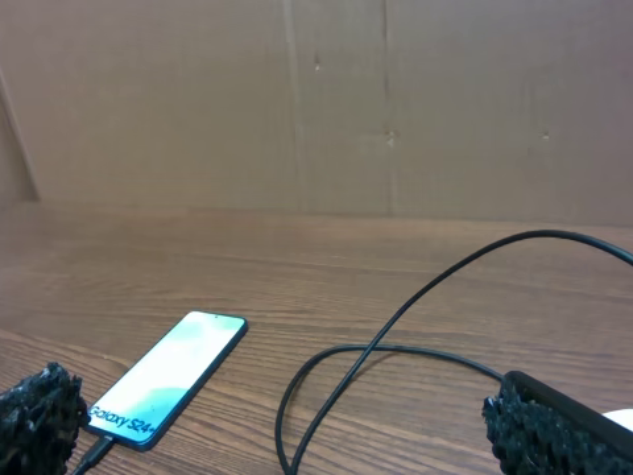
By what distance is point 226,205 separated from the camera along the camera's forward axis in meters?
0.77

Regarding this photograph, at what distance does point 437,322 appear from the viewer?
16.21 inches

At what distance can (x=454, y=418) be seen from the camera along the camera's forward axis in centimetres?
31.2

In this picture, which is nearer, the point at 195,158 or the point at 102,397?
the point at 102,397

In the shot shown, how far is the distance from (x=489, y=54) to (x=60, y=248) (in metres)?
0.70

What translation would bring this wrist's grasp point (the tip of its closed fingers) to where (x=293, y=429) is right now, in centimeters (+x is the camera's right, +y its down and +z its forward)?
(-1.2, 10.8, 22.2)

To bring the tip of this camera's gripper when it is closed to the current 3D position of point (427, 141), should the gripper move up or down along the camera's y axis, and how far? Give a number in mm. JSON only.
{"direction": "up", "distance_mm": 165}

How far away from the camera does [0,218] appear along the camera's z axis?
2.928ft

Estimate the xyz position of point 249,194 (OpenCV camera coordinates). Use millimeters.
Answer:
(-116, -74, 737)

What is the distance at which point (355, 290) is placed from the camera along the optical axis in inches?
18.76

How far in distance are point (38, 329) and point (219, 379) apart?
0.26m

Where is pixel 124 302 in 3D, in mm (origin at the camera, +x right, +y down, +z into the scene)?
(-233, 79, 506)

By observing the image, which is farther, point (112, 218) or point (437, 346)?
point (112, 218)

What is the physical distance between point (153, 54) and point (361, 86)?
0.36 m

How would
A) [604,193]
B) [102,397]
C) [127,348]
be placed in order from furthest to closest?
[604,193] → [127,348] → [102,397]

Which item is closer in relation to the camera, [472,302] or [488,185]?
[472,302]

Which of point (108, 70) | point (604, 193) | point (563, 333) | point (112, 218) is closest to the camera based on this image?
point (563, 333)

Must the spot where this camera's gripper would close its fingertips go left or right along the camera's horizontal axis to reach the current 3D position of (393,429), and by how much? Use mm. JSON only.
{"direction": "right", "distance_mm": 60}

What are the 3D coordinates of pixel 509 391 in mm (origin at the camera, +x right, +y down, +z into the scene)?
(40, 32, 92)

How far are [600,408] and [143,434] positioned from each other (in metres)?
0.33

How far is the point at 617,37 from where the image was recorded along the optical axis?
474 mm

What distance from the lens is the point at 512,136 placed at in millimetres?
552

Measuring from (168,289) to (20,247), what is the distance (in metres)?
0.38

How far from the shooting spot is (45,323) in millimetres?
482

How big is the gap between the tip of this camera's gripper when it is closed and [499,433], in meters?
0.05

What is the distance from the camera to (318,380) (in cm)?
35.8

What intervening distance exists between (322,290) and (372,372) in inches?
5.47
